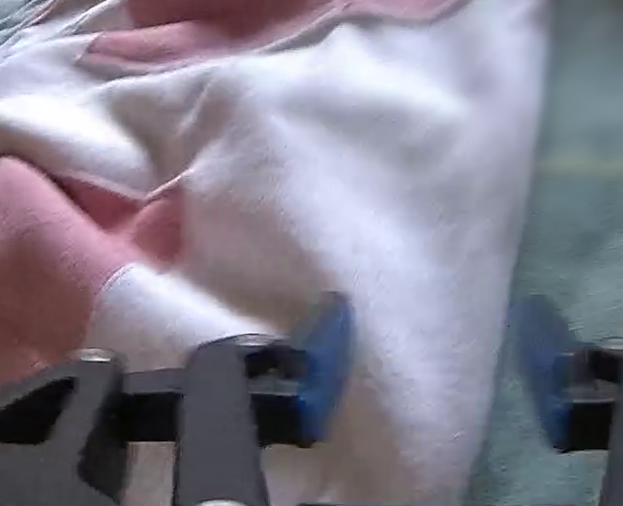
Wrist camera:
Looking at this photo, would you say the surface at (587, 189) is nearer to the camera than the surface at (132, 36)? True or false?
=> True.
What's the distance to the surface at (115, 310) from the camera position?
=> Roughly 24.9 cm from the viewpoint.
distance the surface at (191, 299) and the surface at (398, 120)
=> About 9.8 cm, straight-line.
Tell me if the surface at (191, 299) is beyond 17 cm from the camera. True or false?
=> True.
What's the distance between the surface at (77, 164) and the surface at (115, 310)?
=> Approximately 11.1 cm.
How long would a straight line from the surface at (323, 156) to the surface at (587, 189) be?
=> They're about 9.3 cm apart.
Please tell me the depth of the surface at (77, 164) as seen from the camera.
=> Roughly 33.2 cm.
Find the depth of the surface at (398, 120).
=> 25.5 cm, roughly.
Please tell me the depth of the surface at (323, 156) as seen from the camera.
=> Roughly 25.6 cm.
